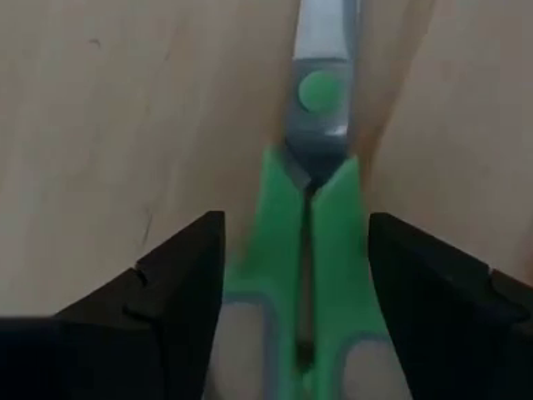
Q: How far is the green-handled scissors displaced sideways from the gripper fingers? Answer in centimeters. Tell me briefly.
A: From here, 0.2 centimeters right.
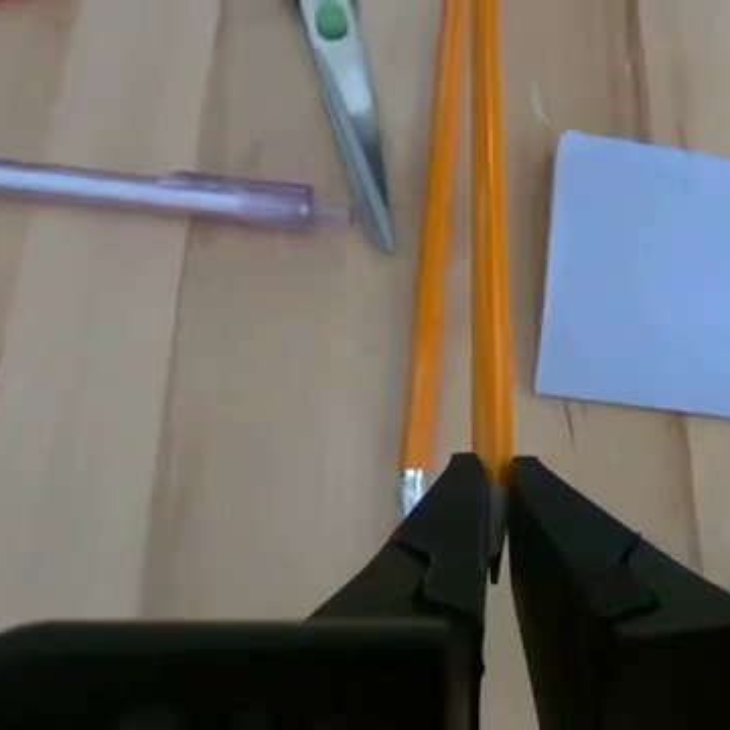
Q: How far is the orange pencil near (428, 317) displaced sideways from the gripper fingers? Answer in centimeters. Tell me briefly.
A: From here, 1.4 centimeters left.
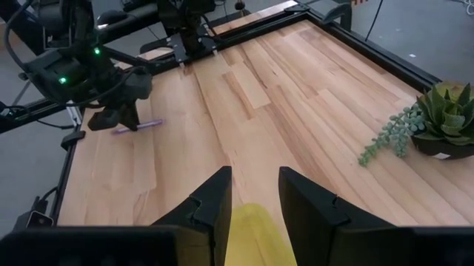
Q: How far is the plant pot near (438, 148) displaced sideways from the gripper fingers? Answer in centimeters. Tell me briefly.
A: From here, 27.1 centimeters right.
